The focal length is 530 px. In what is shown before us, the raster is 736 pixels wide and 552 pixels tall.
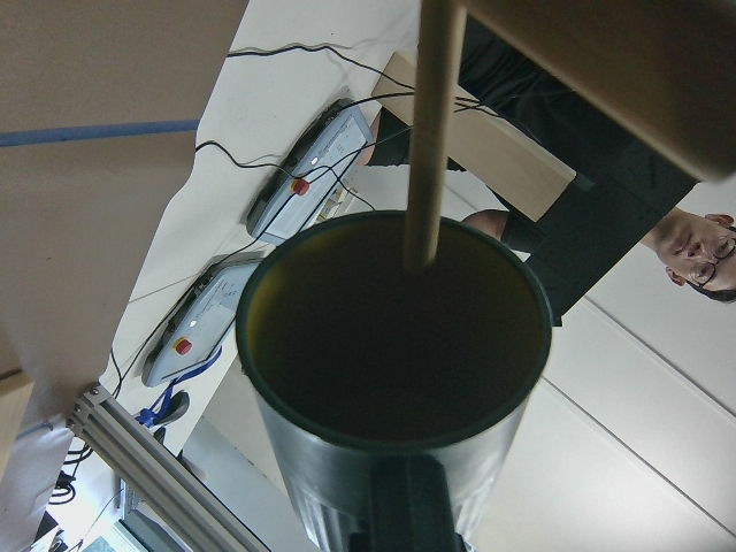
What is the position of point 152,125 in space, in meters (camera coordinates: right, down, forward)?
(-0.170, -0.121, 0.421)

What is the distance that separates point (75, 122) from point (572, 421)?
248.1cm

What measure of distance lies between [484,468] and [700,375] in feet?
8.058

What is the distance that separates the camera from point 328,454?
0.382 ft

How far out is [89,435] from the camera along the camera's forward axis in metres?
0.641

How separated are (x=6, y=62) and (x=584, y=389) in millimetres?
2461

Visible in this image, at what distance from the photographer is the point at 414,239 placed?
0.460 feet

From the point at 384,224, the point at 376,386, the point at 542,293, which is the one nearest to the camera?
the point at 542,293

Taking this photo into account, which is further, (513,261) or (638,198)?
(638,198)

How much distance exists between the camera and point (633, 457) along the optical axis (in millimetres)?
2370

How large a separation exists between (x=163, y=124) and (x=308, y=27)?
35.3 cm

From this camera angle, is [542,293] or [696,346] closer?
[542,293]

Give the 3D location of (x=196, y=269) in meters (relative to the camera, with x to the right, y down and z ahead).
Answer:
(-0.298, -0.016, 0.925)

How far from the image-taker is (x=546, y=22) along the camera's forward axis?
0.089 meters

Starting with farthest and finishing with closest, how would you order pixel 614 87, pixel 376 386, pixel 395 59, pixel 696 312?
1. pixel 696 312
2. pixel 395 59
3. pixel 376 386
4. pixel 614 87

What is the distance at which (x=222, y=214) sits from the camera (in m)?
0.866

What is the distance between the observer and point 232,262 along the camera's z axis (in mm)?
1012

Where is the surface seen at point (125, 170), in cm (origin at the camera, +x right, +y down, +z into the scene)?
(-19.6, -8.7, 43.1)

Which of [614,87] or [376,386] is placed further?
[376,386]

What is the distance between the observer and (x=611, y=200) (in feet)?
2.958

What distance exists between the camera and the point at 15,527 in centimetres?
75.8

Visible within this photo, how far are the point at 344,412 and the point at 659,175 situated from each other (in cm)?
83.9

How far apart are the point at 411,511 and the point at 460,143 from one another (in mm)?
938
